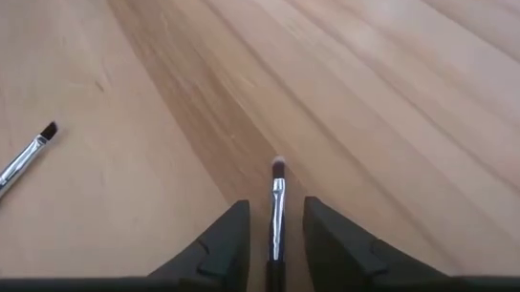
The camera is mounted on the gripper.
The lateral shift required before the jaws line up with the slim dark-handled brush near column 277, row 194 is 0.3 cm to the left.
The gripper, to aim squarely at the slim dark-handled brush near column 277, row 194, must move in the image up.
